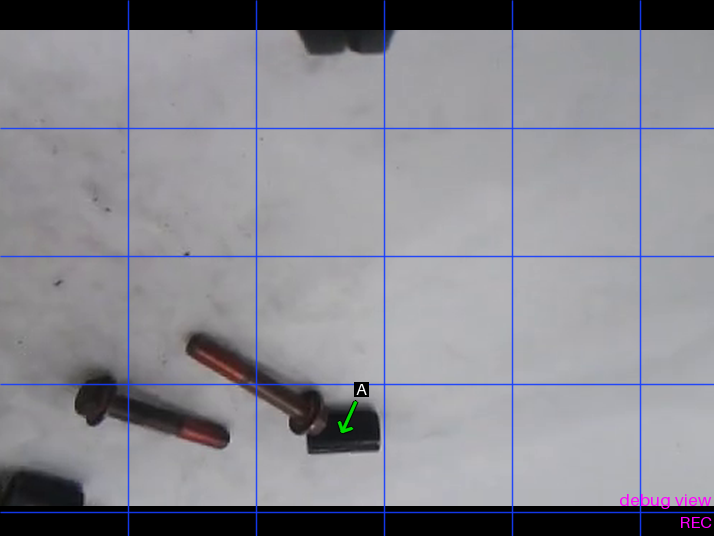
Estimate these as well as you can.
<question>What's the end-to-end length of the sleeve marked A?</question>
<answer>Roughly 1.1 in.</answer>
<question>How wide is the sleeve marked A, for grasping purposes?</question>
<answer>I'd put it at 0.7 in.</answer>
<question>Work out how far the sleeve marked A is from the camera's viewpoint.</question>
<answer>About 12.9 in from the camera.</answer>
